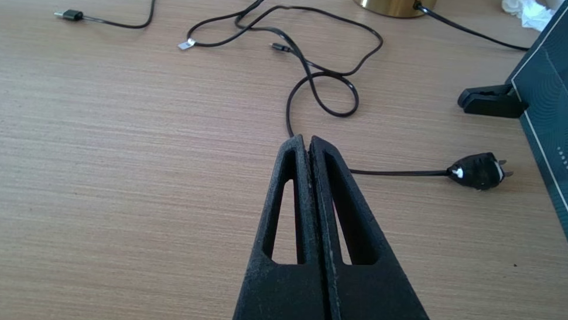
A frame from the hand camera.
which nearer the surface at <20, 303> or the surface at <433, 248> ... surface at <20, 303>
the surface at <224, 301> or the surface at <363, 50> in front ... surface at <224, 301>
the surface at <20, 303> to the surface at <132, 16> straight line (centimeters) ... 32.9
estimated 3D distance, the surface at <224, 301> to the surface at <312, 48> (centimeters) ... 29.6
